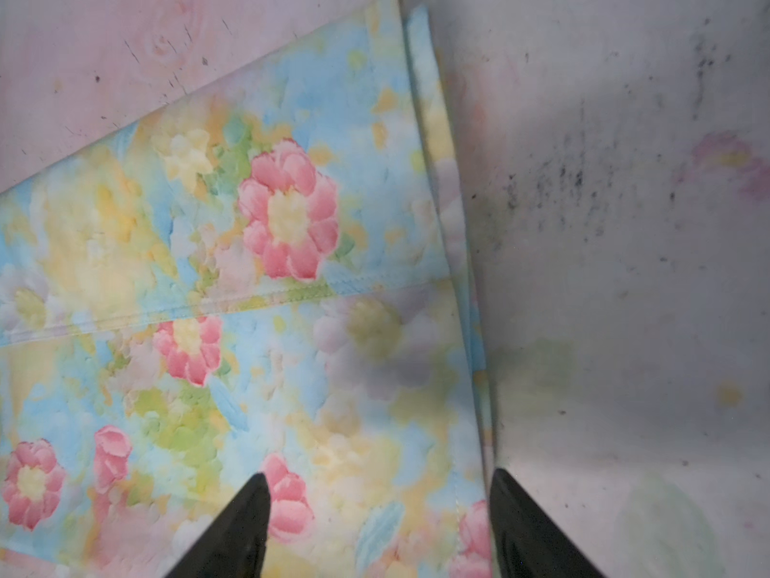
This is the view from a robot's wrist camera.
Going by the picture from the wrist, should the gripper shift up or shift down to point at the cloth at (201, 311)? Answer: up
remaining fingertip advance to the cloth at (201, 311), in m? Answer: 0.070
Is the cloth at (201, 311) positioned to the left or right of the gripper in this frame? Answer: left
